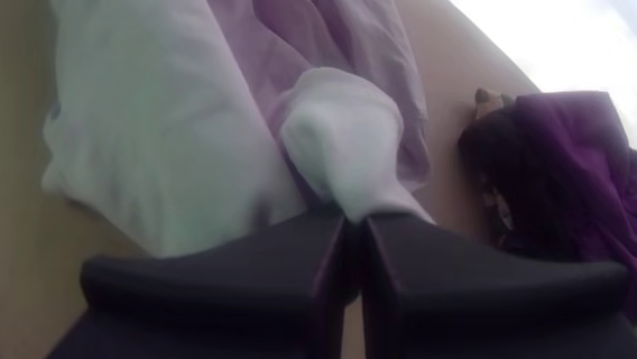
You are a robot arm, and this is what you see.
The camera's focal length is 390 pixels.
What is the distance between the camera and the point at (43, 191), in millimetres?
Looks like 214 millimetres.
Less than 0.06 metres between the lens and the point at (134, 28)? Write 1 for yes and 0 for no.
0
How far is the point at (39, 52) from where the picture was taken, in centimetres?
Roughly 23.9 centimetres.
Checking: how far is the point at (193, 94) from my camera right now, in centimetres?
Approximately 14.3 centimetres.
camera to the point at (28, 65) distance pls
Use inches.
9.1 inches.
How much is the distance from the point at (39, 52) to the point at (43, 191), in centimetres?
roughly 11.7 centimetres
